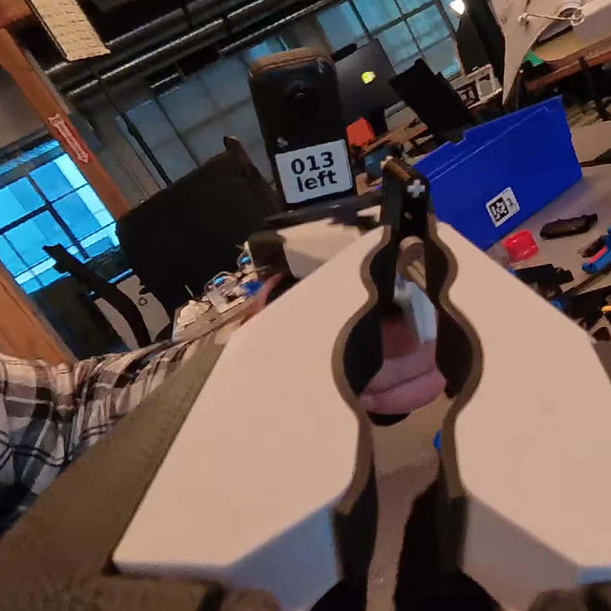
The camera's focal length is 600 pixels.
Find the depth of the blue bin at (506, 167). [cm] A rough figure will do. -> ~64 centimeters.
Of the two, the black lego assembly at (400, 193) and pixel (599, 410), which is closest to the camera? -> Pixel (599, 410).
How far off is pixel (274, 237) from whoever took this picture (cm)? A rough figure will do. -> ~26 centimeters.
